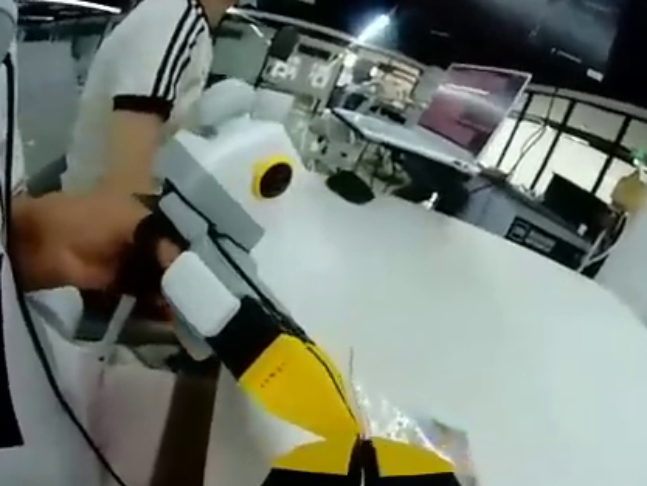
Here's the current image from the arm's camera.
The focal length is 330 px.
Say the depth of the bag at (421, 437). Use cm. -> around 17.9 cm
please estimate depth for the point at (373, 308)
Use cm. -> around 29.7 cm
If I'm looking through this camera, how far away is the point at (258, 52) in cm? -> around 502.4 cm
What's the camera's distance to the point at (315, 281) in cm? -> around 30.7 cm
